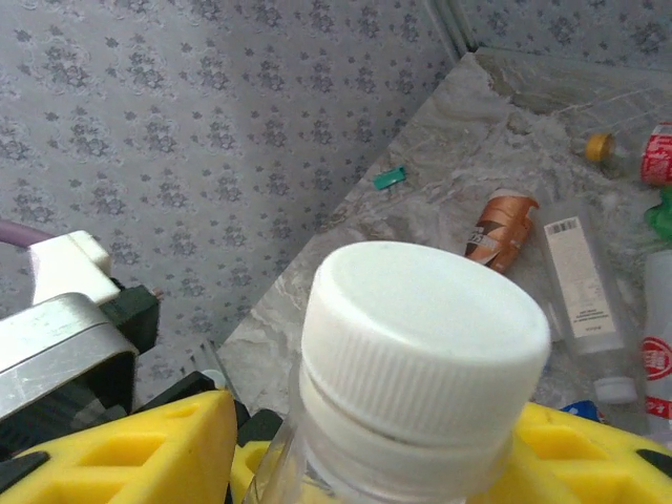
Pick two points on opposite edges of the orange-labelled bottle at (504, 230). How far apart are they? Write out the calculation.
Physical span ≈ 5.7 cm
Opposite edges: (479, 218), (525, 240)
Span in pixels = √((525 − 479)² + (240 − 218)²) = 51 px
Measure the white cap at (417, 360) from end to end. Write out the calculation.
Physical span ≈ 3.3 cm
Opposite edges: (303, 326), (530, 394)
Span in pixels = √((530 − 303)² + (394 − 326)²) = 237 px
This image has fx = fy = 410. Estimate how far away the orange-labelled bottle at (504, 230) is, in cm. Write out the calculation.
Distance from the camera = focal length × physical span ÷ span in pixels = 410 × 5.7 ÷ 51 = 45.8 cm
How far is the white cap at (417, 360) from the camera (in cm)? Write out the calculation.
Distance from the camera = focal length × physical span ÷ span in pixels = 410 × 3.3 ÷ 237 = 5.7 cm
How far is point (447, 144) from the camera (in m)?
0.651
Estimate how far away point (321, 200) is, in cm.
76.8
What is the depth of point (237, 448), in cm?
14.3
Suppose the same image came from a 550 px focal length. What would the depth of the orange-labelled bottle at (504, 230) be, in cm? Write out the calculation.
Distance from the camera = focal length × physical span ÷ span in pixels = 550 × 5.7 ÷ 51 = 61.5 cm
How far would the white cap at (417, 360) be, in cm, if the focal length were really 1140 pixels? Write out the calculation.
Distance from the camera = focal length × physical span ÷ span in pixels = 1140 × 3.3 ÷ 237 = 15.9 cm
